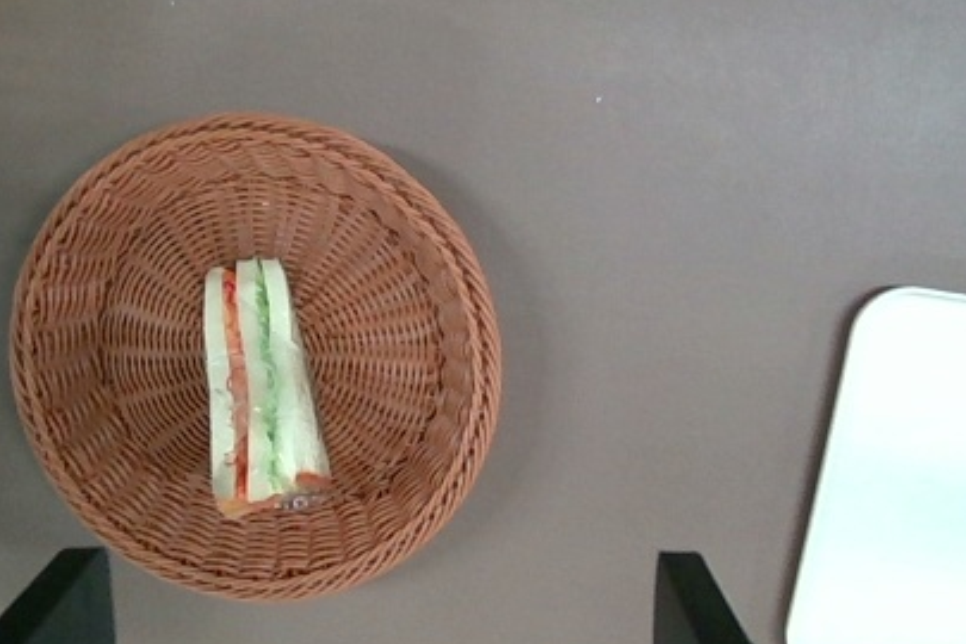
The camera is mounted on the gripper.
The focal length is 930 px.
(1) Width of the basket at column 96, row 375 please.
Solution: It measures about 29.3 centimeters.
